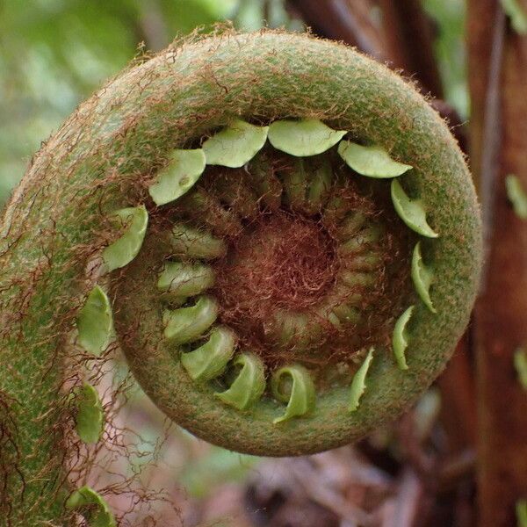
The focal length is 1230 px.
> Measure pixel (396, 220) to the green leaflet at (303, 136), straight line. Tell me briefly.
approx 0.023 metres
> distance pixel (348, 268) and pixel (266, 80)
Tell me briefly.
Close to 0.036 metres.
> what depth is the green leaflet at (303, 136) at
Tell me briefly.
About 0.202 metres from the camera.
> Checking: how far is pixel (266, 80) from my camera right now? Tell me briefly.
0.201 metres.
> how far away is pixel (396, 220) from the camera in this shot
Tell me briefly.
Depth: 0.212 metres.
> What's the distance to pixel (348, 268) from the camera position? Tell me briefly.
The camera is 0.214 metres from pixel (348, 268).
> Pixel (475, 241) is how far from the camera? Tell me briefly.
Maybe 0.213 metres.
